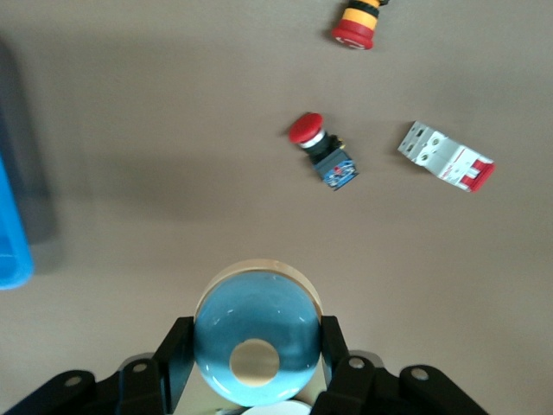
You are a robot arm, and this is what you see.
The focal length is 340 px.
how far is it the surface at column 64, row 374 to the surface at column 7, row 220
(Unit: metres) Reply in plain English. I'd say 0.292 m.
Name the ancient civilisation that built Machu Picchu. the Inca
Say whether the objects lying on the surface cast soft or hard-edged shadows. soft shadows
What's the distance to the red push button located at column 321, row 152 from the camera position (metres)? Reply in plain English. 0.332 m.
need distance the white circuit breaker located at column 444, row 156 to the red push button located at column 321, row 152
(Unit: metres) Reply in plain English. Somewhere around 0.118 m.
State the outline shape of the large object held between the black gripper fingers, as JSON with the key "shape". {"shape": "round"}
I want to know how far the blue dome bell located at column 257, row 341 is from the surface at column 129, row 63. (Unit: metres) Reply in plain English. Around 0.276 m, point to point.
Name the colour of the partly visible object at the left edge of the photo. bright blue
